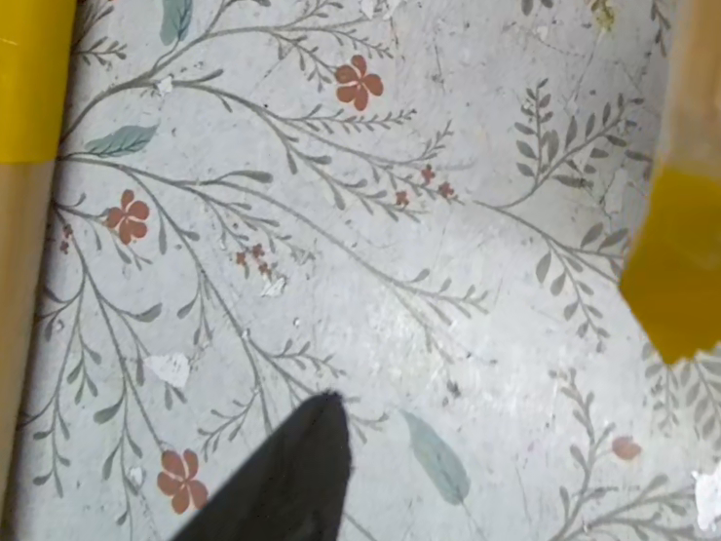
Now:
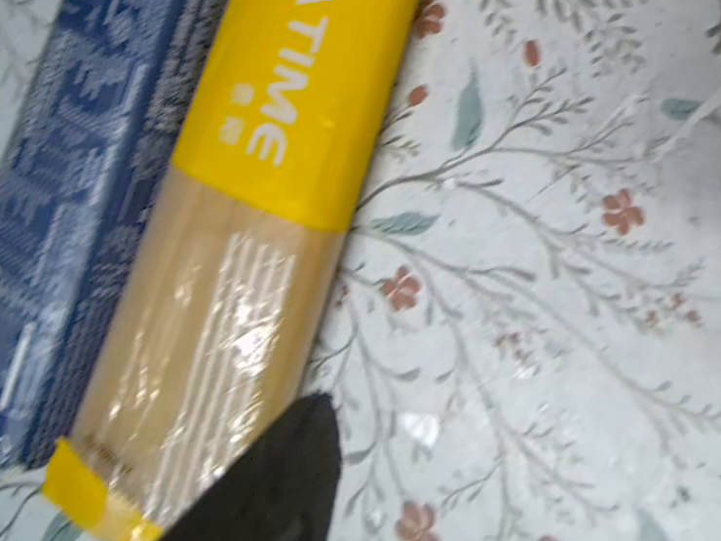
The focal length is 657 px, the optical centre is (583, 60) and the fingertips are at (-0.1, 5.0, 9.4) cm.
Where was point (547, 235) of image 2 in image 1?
[278, 125]
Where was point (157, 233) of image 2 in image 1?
out of view
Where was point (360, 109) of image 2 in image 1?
[26, 10]
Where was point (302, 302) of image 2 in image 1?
[3, 251]
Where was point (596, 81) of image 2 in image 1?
out of view
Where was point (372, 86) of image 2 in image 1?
out of view
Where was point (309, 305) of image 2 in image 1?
[16, 254]
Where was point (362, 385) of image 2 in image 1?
[101, 334]
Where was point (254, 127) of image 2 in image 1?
out of view
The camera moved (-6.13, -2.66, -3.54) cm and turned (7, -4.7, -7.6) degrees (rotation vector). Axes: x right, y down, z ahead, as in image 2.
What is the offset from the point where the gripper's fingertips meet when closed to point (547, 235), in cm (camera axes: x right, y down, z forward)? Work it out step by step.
Match in image 1: (278, 125)
Lens distortion: small
Without the rotation = (278, 125) rotated by (-7, 4.7, 7.6) degrees = (326, 167)
Disparity in x = 326 − 547 = -221 px
Pixels from centre = 326 − 583 = -257 px
Depth = (focal length × move right − pixels from centre × move ahead) ÷ disparity = (657 × (-6.13) − (-257) × (-3.54)) ÷ (-221) = (-4027.41 − 909.78) ÷ (-221) = -4937.19 ÷ (-221) = 22.3 cm
Right of the camera ≈ -1.2 cm
Down from the camera ≈ 5.6 cm
Offset = (right, down, depth) − fingertips = (-1.2, 5.6, 22.3) − (-0.1, 5.0, 9.4) = (-1.1, 0.6, 12.9) cm
Between the fingers? no
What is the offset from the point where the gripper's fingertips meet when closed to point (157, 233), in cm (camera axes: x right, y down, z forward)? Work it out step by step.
Match in image 1: out of view, so can't triangulate
Depth ≈ 24.9 cm
Right of the camera ≈ -16.1 cm
Down from the camera ≈ 6.2 cm
Offset = (right, down, depth) − fingertips = (-16.1, 6.2, 24.9) − (-0.1, 5.0, 9.4) = (-16.0, 1.2, 15.5) cm
Between the fingers? no
